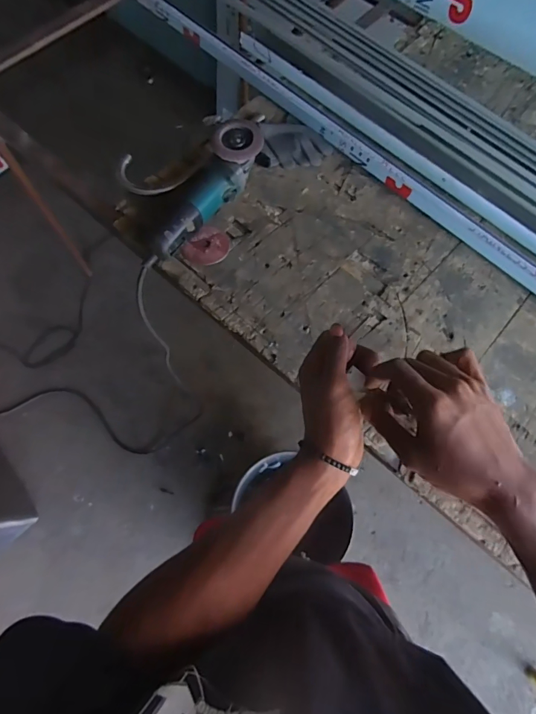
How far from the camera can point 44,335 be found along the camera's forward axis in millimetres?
1545

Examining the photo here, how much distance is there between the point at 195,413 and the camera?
4.710 feet

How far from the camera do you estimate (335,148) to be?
82.7 centimetres

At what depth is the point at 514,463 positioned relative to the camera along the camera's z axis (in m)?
0.307

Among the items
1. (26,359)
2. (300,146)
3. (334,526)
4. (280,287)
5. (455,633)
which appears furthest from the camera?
(26,359)

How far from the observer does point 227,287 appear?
2.366 ft

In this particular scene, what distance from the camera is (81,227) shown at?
61.20 inches

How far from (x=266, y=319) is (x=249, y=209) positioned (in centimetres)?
23.9

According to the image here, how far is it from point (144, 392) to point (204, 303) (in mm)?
840

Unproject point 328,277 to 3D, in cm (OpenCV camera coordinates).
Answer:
(11.0, -14.4, 73.5)

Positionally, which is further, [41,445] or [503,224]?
[41,445]

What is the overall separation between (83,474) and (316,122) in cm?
125.8

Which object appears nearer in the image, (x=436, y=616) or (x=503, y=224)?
(x=503, y=224)

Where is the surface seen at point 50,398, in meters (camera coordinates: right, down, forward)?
(-0.749, 0.142, 1.396)

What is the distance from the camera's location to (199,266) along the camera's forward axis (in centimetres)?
74.5

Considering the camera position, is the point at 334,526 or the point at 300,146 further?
the point at 334,526

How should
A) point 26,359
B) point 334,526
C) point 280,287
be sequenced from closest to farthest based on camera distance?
point 280,287
point 334,526
point 26,359

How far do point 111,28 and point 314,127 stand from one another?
1568mm

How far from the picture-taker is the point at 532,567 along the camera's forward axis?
30.2 centimetres

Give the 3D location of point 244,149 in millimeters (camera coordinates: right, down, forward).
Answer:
(-41, -369, 720)

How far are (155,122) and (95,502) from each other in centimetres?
182.0

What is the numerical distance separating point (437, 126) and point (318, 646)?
95.2cm

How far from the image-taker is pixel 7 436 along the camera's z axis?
1356 mm
